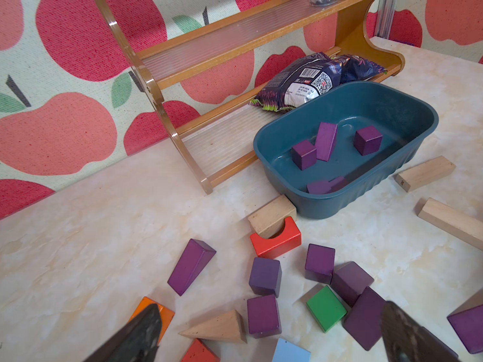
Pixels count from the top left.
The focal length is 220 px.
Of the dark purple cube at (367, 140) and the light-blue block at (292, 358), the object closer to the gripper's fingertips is the light-blue block.
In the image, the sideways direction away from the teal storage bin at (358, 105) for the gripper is left.
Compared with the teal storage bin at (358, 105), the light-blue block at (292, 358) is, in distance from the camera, closer.
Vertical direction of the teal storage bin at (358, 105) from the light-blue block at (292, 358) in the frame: up
